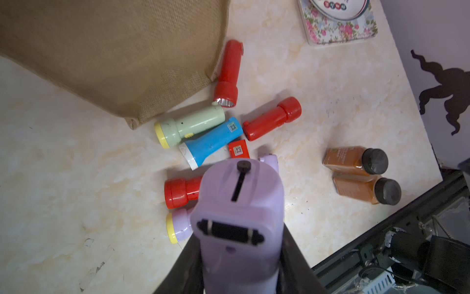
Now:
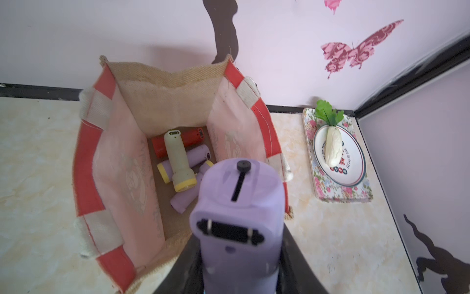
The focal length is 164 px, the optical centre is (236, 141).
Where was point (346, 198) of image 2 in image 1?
[345, 40]
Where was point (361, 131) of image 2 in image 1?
out of view
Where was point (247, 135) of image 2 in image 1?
out of view
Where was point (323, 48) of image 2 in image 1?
out of view
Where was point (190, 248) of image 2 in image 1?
on the gripper
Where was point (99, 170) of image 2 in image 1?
out of view
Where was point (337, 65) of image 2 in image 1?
out of view
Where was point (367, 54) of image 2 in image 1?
out of view
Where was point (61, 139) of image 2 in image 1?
out of view
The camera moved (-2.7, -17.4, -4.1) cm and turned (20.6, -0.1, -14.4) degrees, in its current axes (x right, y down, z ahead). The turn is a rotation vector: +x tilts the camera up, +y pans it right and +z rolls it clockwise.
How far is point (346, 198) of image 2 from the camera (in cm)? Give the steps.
Same point in image 1: (345, 40)
Lens distortion: small, but non-square pixels can throw off triangulation
Depth ≈ 50.9 cm
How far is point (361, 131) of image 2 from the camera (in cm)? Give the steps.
Same point in image 1: out of view, so can't triangulate
Depth ≈ 71.3 cm
